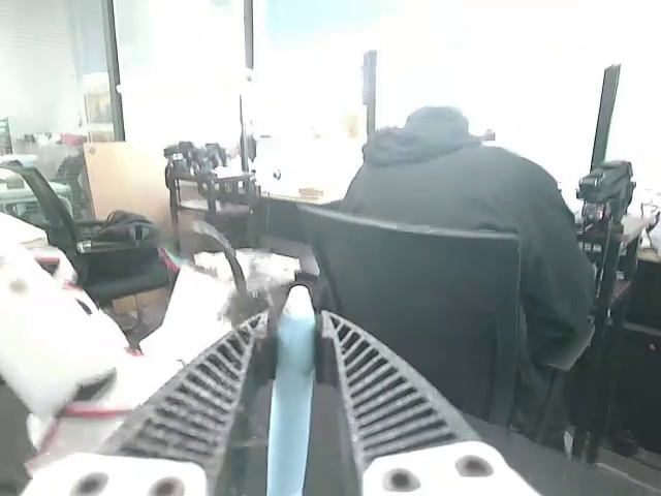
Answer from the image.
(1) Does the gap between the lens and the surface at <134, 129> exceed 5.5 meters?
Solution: No.
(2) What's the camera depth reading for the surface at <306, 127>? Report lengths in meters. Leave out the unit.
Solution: 3.16
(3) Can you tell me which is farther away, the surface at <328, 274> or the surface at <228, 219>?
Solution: surface at <228, 219>
